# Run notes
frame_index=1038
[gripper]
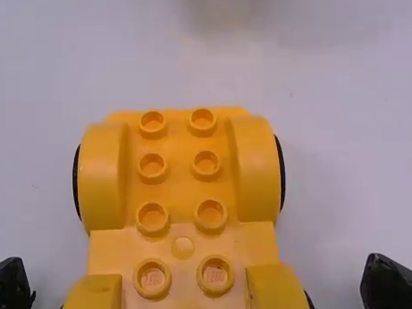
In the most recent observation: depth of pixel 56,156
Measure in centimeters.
about 13.1 centimetres

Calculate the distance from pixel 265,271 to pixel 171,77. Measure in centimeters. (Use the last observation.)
about 9.6 centimetres

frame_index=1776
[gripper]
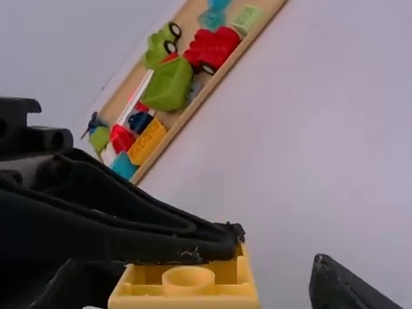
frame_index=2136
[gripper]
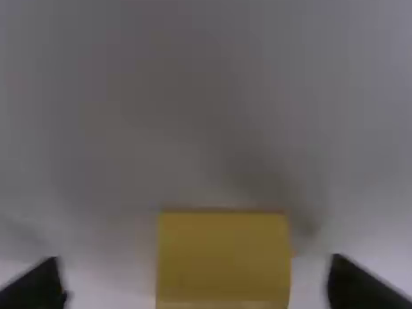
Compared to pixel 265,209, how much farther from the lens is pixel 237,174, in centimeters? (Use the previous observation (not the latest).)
about 4.7 centimetres

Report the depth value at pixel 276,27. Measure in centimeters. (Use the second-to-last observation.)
about 43.6 centimetres

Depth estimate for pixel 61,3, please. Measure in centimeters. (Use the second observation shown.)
about 66.3 centimetres

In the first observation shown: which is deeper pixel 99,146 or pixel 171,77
pixel 171,77

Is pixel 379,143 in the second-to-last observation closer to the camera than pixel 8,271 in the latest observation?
no

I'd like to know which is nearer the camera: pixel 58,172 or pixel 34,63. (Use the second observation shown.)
pixel 58,172

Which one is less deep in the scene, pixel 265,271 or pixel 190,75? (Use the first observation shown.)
pixel 265,271

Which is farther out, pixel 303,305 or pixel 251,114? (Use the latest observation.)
pixel 303,305

